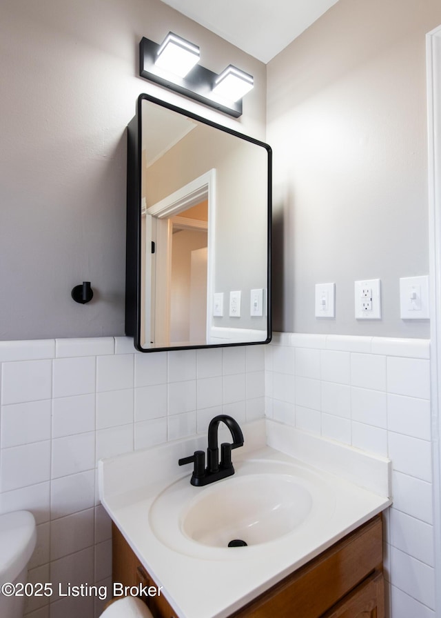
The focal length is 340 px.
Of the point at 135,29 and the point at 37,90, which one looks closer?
the point at 37,90

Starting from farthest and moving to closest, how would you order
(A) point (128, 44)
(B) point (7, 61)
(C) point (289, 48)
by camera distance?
(C) point (289, 48) > (A) point (128, 44) > (B) point (7, 61)

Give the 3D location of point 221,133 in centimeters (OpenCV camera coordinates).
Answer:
(0, -64, 123)

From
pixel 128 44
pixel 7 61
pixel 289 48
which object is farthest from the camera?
pixel 289 48

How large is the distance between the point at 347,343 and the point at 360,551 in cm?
57

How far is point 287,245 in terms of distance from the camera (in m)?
1.34

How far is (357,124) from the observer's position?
3.64 ft

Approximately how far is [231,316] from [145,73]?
871mm

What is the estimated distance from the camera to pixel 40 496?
0.91 meters

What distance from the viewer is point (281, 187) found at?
54.2 inches

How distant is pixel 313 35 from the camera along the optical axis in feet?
4.17

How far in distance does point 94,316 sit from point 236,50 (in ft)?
3.97

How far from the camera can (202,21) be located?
1248 mm

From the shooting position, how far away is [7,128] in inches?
35.3

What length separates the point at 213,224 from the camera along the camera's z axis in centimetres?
124

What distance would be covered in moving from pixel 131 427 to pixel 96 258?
1.75 ft

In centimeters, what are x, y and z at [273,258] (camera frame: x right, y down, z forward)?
(22, -21, 140)

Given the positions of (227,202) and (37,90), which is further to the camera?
(227,202)

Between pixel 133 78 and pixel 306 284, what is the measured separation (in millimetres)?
915

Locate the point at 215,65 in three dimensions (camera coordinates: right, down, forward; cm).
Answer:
(-2, -94, 131)

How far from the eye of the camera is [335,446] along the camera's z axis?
1.12 m

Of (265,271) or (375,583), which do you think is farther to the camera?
(265,271)

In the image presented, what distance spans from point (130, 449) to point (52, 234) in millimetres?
686
